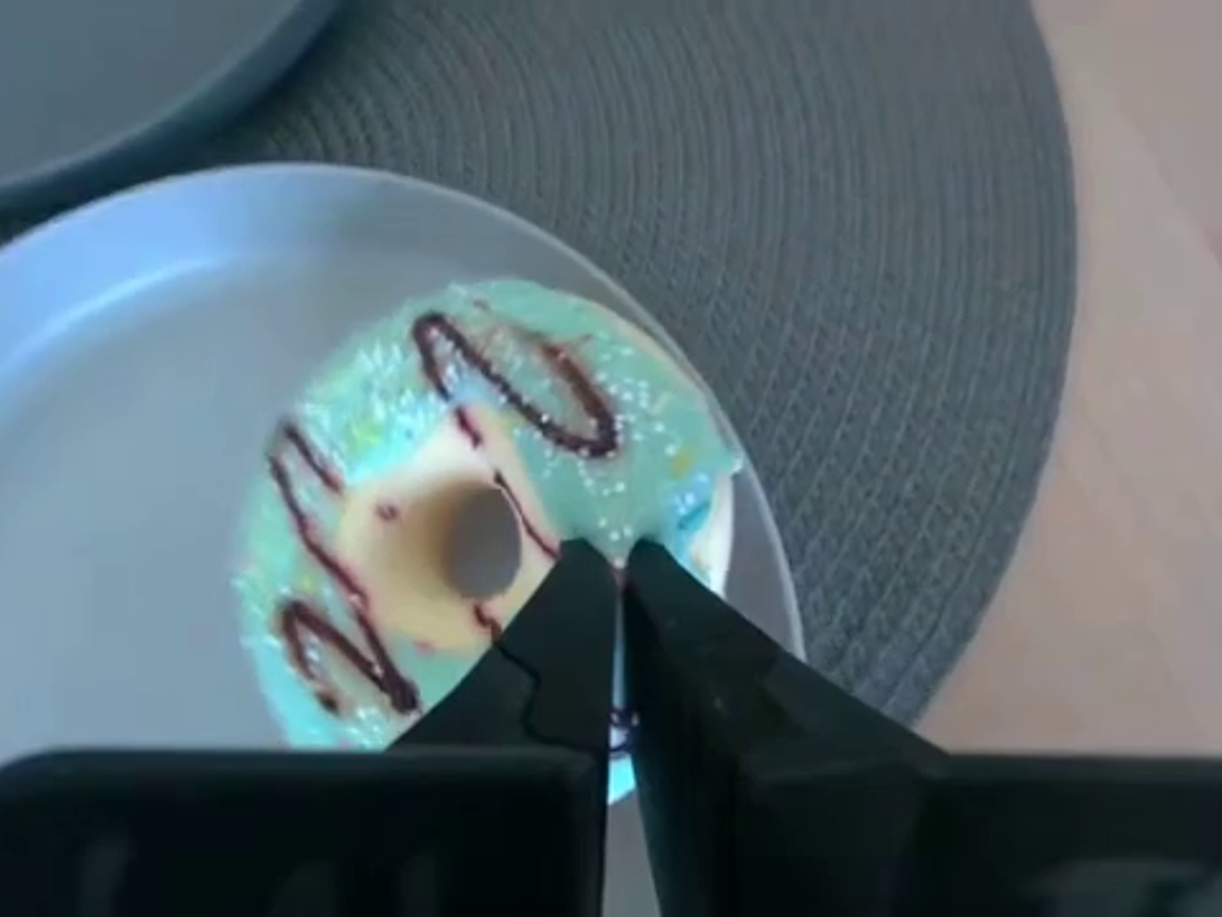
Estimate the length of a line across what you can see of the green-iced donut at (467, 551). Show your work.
Physical size ≈ 7.6 cm
Edges: (243, 596), (694, 383)
Size in pixels = √((694 − 243)² + (596 − 383)²) = 499 px
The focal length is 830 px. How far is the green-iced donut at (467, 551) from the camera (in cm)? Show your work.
Distance = focal length × physical size / size in pixels = 830 × 7.6 / 499 = 12.6 cm
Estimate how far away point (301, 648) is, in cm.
12.3
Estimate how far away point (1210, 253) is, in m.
0.16
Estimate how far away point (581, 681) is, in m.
0.07
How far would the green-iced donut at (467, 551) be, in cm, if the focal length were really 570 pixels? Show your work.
Distance = focal length × physical size / size in pixels = 570 × 7.6 / 499 = 8.7 cm
